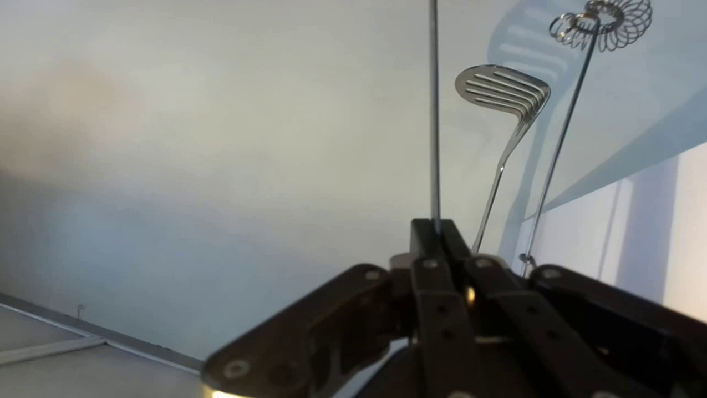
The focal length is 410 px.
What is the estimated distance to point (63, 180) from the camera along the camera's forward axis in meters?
0.552

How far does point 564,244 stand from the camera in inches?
13.28

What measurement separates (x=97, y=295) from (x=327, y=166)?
0.333 meters

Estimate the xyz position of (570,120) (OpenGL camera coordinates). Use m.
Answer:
(0.259, 0.093, -0.484)

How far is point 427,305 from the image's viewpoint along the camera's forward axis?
0.099m

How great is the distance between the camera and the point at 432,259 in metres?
0.131

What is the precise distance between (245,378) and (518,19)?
21.86 inches

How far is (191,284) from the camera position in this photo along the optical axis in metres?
0.506

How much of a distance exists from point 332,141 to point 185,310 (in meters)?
0.276

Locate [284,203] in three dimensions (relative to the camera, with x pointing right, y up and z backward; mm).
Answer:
(-86, -6, -512)

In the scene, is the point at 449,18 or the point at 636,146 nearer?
the point at 636,146

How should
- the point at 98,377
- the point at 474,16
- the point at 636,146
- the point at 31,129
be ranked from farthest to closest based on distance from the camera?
the point at 31,129 → the point at 474,16 → the point at 636,146 → the point at 98,377

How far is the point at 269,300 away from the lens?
0.493 metres

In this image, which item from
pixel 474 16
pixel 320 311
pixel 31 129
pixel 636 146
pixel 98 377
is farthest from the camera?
pixel 31 129

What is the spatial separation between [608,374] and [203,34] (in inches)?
23.92

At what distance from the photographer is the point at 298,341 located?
0.093 metres

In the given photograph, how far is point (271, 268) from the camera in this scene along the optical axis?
50.0cm

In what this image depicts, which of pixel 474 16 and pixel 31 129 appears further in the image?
pixel 31 129

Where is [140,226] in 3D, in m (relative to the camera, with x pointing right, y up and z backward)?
(-0.275, -0.035, -0.527)

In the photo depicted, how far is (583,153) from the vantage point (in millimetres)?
477

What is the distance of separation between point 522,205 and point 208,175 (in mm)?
391

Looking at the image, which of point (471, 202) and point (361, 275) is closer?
point (361, 275)

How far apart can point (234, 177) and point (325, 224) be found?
13.5cm
